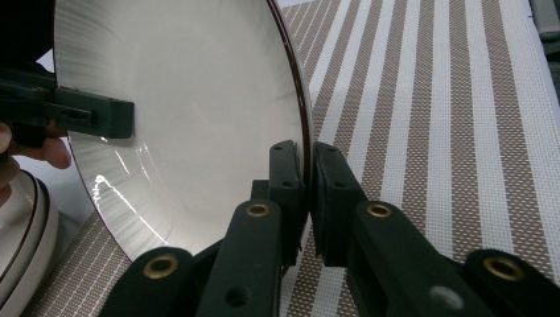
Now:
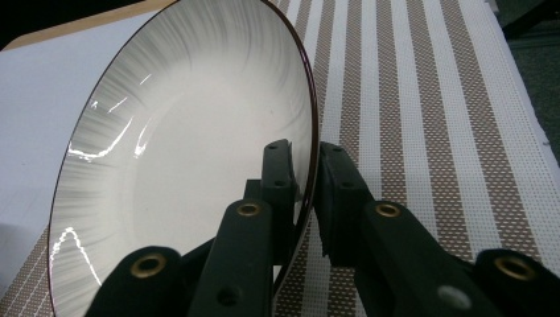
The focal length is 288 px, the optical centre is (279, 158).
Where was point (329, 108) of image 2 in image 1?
[364, 106]
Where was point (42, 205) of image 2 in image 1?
hidden
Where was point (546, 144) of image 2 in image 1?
out of view
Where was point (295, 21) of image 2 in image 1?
[341, 28]
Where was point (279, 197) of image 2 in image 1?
on the gripper
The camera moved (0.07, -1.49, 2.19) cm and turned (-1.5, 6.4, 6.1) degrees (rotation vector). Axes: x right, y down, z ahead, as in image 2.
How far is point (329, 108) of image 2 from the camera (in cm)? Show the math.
In image 1: (364, 106)
Lens distortion: small
Without the rotation = (364, 106) rotated by (1.5, -6.4, -6.1) degrees = (324, 93)
Parallax in y = 93 - 108 = -15 px
Pixels from centre = 93 - 158 = -65 px
Depth = (focal length * move down - pixels from centre * move ahead) / parallax = (288 * (-1.49) - (-65) * 2.19) / (-15) = (-429.12 - (-142.35)) / (-15) = -286.77 / (-15) = 19.1 cm
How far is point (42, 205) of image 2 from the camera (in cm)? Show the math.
In image 1: hidden, so can't triangulate
Estimated depth ≈ 22.1 cm
